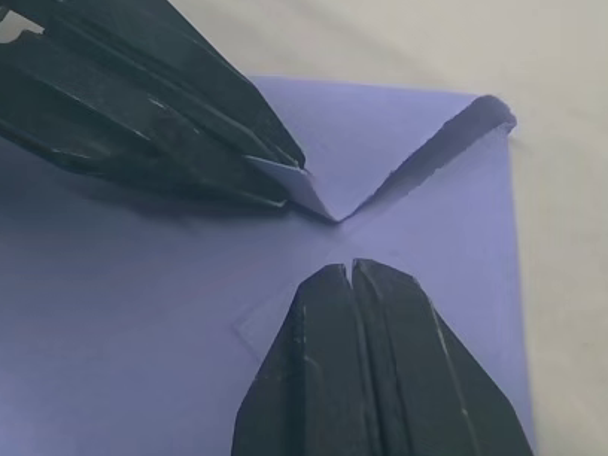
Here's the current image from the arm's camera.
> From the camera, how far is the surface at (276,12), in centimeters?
about 15.1 centimeters
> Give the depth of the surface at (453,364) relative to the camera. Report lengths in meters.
about 0.068 meters
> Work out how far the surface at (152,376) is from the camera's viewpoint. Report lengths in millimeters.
about 91 millimeters
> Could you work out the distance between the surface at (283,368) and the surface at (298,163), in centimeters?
about 5.0 centimeters
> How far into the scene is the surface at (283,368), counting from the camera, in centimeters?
about 7.0 centimeters
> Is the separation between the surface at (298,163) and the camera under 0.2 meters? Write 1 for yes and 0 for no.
1
